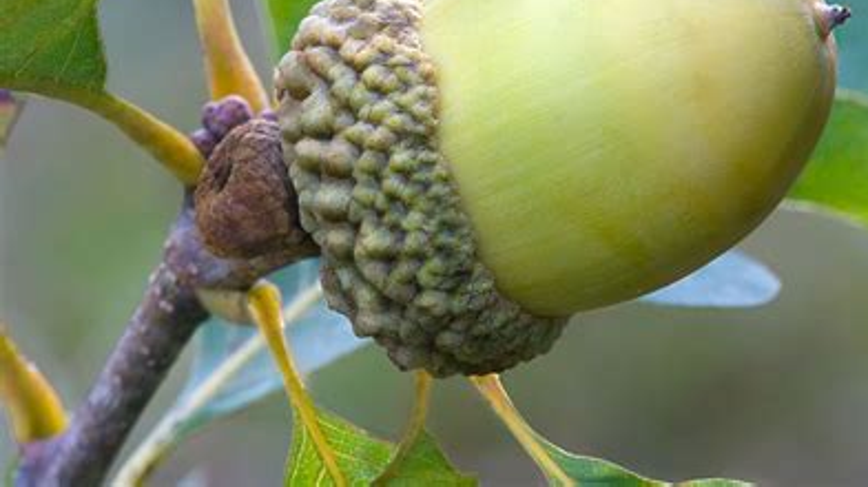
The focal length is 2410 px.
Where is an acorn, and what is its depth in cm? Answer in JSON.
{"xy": [548, 127], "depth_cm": 10.3}
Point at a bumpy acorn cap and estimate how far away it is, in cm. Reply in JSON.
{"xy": [390, 187], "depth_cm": 10.6}
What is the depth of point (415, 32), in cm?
10.8
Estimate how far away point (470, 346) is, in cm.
10.8
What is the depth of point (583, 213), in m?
0.103
